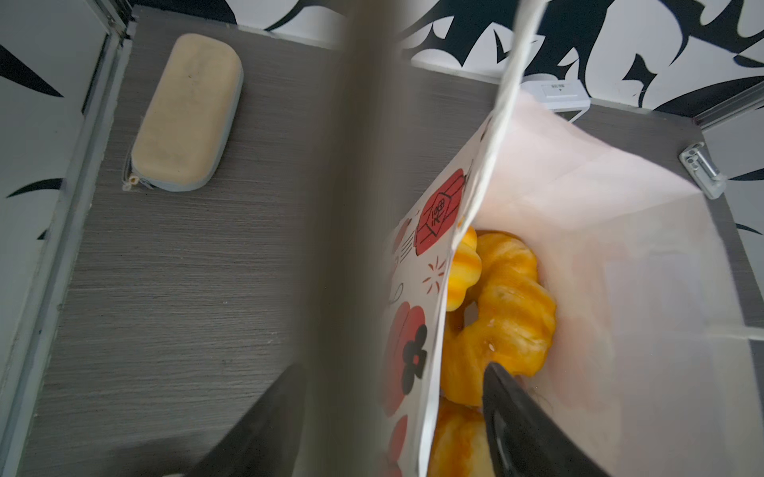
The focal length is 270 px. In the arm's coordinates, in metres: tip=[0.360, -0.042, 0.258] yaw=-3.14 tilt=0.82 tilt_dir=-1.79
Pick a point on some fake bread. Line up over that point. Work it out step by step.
Fake bread: pixel (512, 305)
Spot straight below the gripper: (340, 343)
Offset right in the image: about 0.116 m
Offset up in the image: about 0.031 m
Image right, in the arm's axes = (cos(yaw), sin(yaw)) = (cos(-3.14), sin(-3.14)) = (-1.000, -0.002)
Image up, in the arm's axes = (-sin(yaw), cos(yaw)) = (0.002, -1.000)
Move = offset right * image right + offset up * image up = 0.116 * (-1.000, -0.002) + 0.031 * (0.002, -1.000) = (-0.116, -0.031) m
Goal = tip + move = (0.360, -0.042) + (-0.116, -0.031) = (0.244, -0.073) m
Distance to move = sqrt((-0.116)^2 + (-0.031)^2) = 0.120 m
Lined up before the move (within 0.02 m)? 0.120 >= 0.02, so no
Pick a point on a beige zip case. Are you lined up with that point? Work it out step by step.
Beige zip case: pixel (188, 112)
Spot straight below the gripper: (340, 343)
Offset right in the image: about -0.186 m
Offset up in the image: about 0.229 m
Image right, in the arm's axes = (cos(yaw), sin(yaw)) = (cos(-3.14), sin(-3.14)) = (-1.000, -0.002)
Image up, in the arm's axes = (-sin(yaw), cos(yaw)) = (0.002, -1.000)
Move = offset right * image right + offset up * image up = -0.186 * (-1.000, -0.002) + 0.229 * (0.002, -1.000) = (0.186, -0.229) m
Goal = tip + move = (0.360, -0.042) + (0.186, -0.229) = (0.546, -0.271) m
Distance to move = sqrt(0.186^2 + (-0.229)^2) = 0.295 m
Lined up (within 0.02 m)? 0.295 >= 0.02, so no
